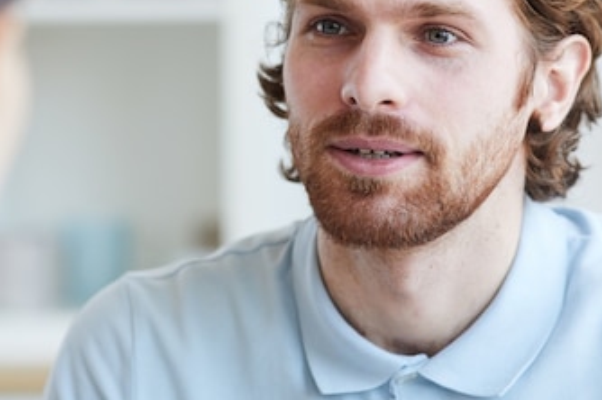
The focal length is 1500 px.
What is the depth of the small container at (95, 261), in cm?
279.3
